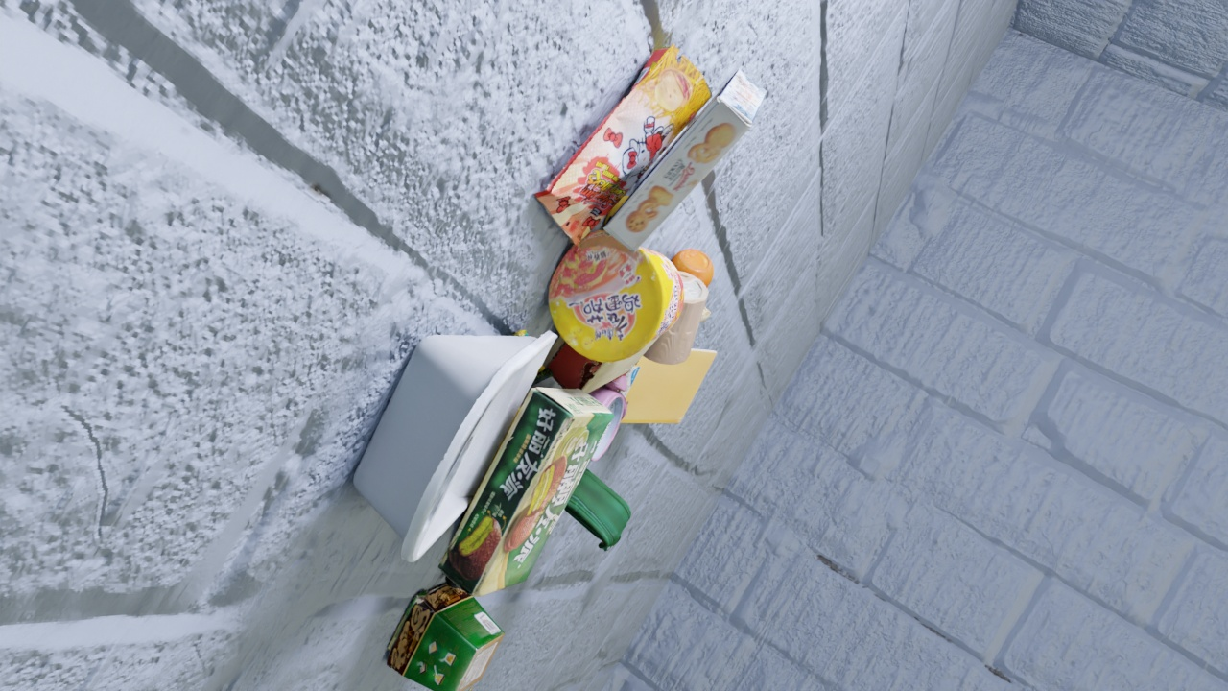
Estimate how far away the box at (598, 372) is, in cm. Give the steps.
Edge pixels: (548, 368), (650, 346)
Actual size ≈ 13.2 cm
Size in pixels = √((650 − 548)² + (368 − 346)²) = 104 px
Focal length ≈ 880 px
Distance from the camera = focal length × actual size / size in pixels = 880 × 13.2 / 104 = 111.7 cm
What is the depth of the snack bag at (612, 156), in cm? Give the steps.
Edge pixels: (692, 63), (556, 223)
Actual size ≈ 21.5 cm
Size in pixels = √((692 − 556)² + (223 − 63)²) = 210 px
Distance from the camera = focal length × actual size / size in pixels = 880 × 21.5 / 210 = 90.1 cm
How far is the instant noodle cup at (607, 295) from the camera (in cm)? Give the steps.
Edge pixels: (547, 302), (682, 302)
Actual size ≈ 15.3 cm
Size in pixels = 682 − 547 = 135 px
Distance from the camera = focal length × actual size / size in pixels = 880 × 15.3 / 135 = 99.7 cm
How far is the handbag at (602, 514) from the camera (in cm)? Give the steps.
Edge pixels: (573, 490), (622, 532)
Actual size ≈ 10.1 cm
Size in pixels = √((622 − 573)² + (532 − 490)²) = 65 px
Distance from the camera = focal length × actual size / size in pixels = 880 × 10.1 / 65 = 136.7 cm
